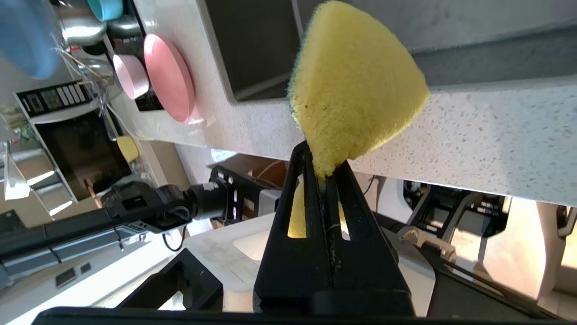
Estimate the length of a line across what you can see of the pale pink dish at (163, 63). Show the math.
Real span ≈ 19.7 cm
Opposite edges: (150, 34), (189, 119)
Span in the image = √((189 − 150)² + (119 − 34)²) = 94 px
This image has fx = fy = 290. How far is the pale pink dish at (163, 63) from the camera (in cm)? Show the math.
Depth = focal length × real span / span in the image = 290 × 19.7 / 94 = 60.8 cm
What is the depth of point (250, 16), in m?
0.574
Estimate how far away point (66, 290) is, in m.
2.865
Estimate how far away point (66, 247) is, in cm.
49.5
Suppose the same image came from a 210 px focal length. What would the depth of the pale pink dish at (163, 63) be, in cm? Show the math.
Depth = focal length × real span / span in the image = 210 × 19.7 / 94 = 44.0 cm
